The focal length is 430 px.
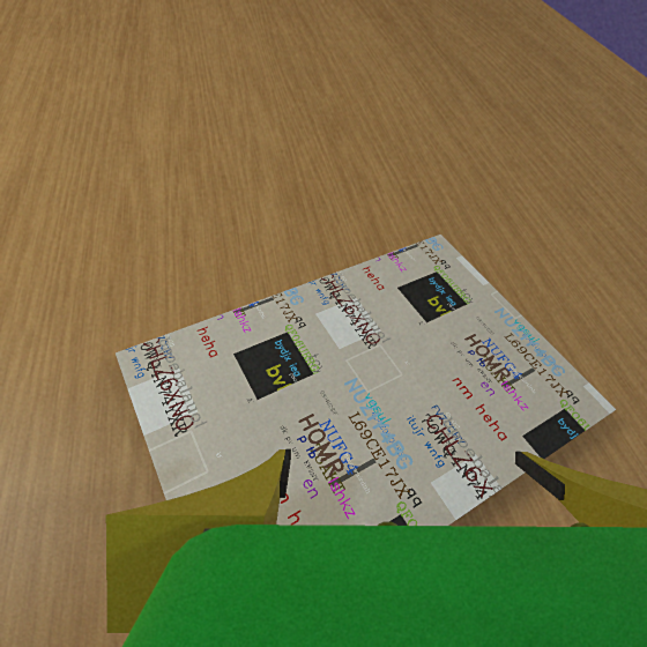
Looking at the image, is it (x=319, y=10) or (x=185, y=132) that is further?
(x=319, y=10)

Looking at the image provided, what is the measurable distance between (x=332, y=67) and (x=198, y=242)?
0.312 meters

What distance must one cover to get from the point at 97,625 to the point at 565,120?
567 millimetres

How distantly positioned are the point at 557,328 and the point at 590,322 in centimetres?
2.7

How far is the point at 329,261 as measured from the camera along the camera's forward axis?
302mm

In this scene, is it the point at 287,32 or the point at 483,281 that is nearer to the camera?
the point at 483,281

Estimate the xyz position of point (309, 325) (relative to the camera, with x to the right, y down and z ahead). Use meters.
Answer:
(-0.008, 0.001, 0.247)

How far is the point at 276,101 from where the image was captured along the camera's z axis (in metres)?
0.429

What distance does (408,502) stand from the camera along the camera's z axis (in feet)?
0.634

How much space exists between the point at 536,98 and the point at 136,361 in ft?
1.671

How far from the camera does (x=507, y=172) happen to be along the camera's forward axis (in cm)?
39.0

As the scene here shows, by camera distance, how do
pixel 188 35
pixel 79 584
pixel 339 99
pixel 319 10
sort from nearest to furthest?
pixel 79 584
pixel 339 99
pixel 188 35
pixel 319 10

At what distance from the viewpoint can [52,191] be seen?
0.320m

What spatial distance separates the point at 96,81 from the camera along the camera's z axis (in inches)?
16.51

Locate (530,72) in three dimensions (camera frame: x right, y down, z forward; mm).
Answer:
(256, -310, 527)

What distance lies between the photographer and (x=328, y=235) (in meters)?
0.319

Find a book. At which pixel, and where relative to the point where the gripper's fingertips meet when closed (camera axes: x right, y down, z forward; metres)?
(362, 393), offset (-0.006, -0.007, 0.082)

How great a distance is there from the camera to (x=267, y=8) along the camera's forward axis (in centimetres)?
57.1
